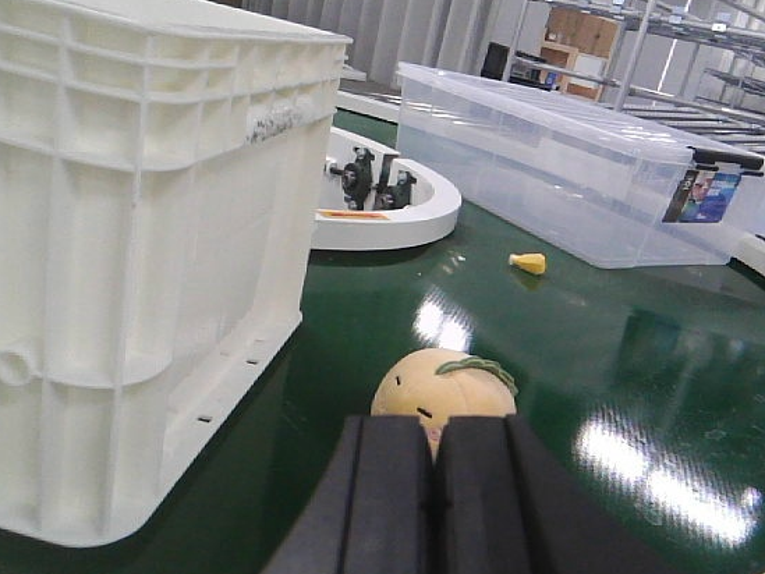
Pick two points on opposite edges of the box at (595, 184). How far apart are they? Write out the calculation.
Physical size ~ 61.2 cm
Opposite edges: (400, 124), (745, 231)
Size in the image = sqrt((745 - 400)**2 + (231 - 124)**2) = 361 px
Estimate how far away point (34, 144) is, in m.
0.242
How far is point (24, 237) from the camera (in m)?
0.260
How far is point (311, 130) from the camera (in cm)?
48.2
